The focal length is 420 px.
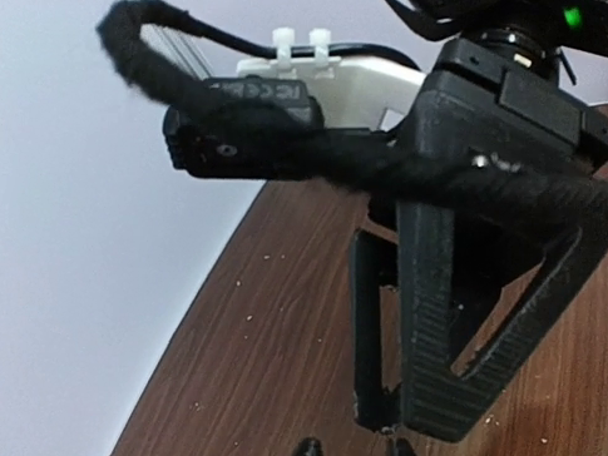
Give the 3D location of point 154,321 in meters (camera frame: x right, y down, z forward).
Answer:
(-0.244, 0.149, 0.647)

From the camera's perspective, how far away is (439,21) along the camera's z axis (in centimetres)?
16.1

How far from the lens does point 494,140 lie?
94 millimetres

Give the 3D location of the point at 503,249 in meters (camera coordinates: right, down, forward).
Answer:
(0.070, 0.008, 0.136)

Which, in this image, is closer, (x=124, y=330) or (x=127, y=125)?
(x=124, y=330)

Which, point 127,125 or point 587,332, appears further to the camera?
point 127,125

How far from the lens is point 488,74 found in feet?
0.337

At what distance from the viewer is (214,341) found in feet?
1.845

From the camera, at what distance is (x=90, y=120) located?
23.98 inches

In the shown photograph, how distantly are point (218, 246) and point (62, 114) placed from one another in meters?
0.363

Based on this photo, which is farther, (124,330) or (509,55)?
(124,330)

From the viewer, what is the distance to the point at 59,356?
0.519m

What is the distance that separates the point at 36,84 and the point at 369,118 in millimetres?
620

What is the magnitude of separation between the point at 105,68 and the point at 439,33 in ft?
2.102

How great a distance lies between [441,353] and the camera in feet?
0.287

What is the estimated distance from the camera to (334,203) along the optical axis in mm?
641

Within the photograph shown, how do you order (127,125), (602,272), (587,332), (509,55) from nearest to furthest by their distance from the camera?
(509,55) < (587,332) < (602,272) < (127,125)

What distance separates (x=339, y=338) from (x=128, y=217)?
40.1 cm

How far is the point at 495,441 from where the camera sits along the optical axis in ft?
0.888

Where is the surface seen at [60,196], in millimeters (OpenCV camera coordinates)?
(-364, -49, 561)

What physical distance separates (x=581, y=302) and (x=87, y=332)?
0.623m

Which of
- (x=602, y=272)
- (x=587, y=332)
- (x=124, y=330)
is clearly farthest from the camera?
(x=124, y=330)

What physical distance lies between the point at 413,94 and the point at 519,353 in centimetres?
8.8
